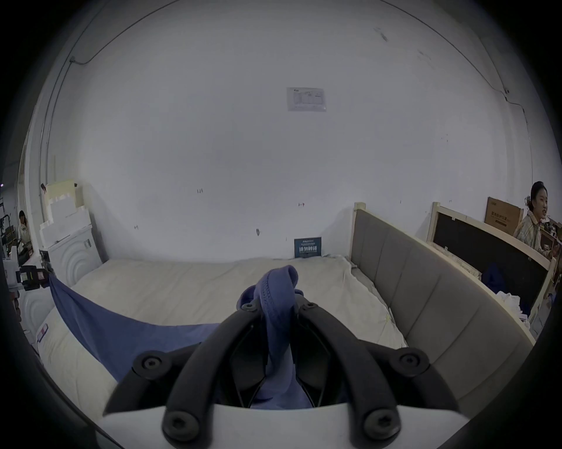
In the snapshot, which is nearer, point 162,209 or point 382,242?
point 382,242

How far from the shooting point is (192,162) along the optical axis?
871mm

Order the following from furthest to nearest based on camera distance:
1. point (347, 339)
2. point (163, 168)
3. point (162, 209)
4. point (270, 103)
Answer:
1. point (162, 209)
2. point (163, 168)
3. point (270, 103)
4. point (347, 339)

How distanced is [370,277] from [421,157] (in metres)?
0.992

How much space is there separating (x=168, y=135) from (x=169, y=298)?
0.965 meters

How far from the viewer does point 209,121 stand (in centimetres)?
79.9

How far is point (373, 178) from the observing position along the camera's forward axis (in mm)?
933

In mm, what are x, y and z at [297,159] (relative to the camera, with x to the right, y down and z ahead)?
(92, -373, 894)

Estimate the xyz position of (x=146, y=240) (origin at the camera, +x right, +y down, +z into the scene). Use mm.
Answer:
(-1038, 118, 1004)

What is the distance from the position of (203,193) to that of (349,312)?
3.237 ft

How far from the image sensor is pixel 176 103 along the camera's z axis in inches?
28.97

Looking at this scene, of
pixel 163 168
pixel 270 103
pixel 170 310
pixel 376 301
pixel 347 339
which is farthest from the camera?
pixel 163 168

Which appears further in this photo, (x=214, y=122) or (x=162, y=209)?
(x=162, y=209)

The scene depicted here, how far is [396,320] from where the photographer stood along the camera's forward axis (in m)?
0.452

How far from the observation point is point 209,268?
3.073ft

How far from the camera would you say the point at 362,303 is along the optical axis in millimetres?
577

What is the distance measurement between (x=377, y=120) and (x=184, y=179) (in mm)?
1283

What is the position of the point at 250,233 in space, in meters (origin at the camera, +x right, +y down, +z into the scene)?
(-0.191, 0.049, 1.017)

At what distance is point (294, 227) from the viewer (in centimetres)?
101.7

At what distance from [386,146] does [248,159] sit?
887 millimetres

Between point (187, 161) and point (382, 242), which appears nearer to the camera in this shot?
point (382, 242)

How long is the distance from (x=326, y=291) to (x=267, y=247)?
490 mm

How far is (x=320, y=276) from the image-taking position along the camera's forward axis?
0.798 metres
